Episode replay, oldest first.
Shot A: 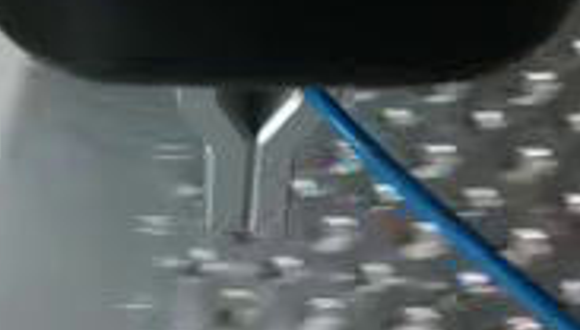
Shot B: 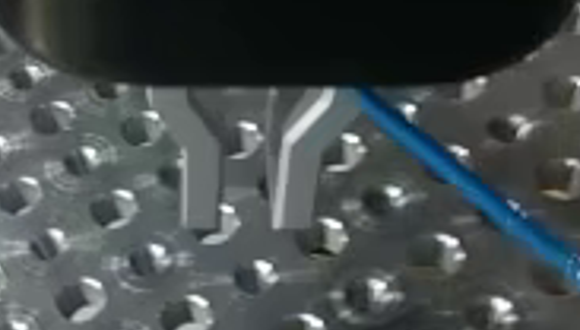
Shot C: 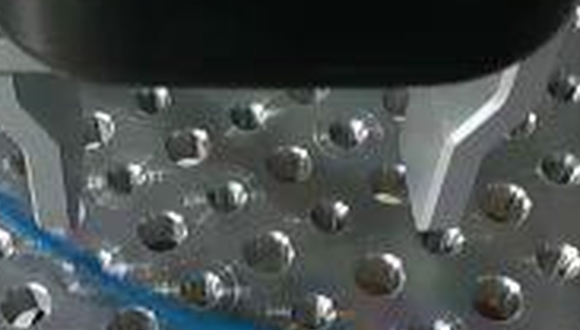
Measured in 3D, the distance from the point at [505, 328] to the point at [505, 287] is 0.9cm.
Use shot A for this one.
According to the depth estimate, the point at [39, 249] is 23.2cm from the camera.
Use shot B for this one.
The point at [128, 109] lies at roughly 19.8cm from the camera.
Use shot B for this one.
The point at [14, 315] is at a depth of 17.0cm.
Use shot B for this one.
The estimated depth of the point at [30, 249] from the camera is 17.8cm.
